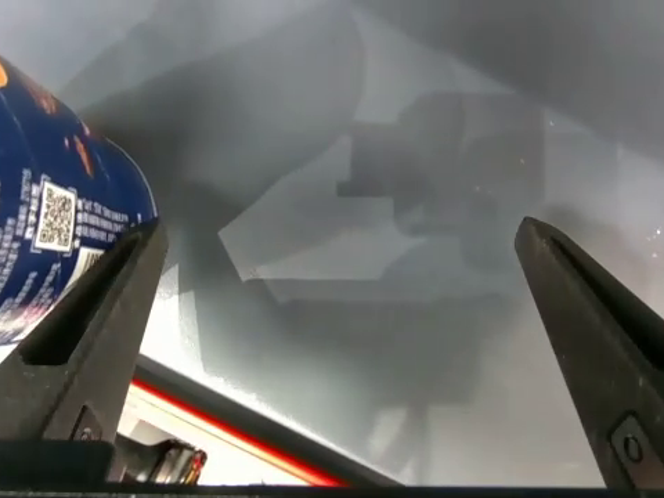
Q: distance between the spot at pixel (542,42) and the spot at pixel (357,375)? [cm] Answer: 13.0
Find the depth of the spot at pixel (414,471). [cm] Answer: 15.1
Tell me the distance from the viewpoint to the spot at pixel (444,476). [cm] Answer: 15.2
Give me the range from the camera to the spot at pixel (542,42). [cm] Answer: 16.1
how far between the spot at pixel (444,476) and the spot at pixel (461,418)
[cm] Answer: 2.0
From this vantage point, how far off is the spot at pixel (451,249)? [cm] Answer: 15.1
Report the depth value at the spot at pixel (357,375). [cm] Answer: 15.0
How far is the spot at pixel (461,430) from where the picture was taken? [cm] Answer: 15.1
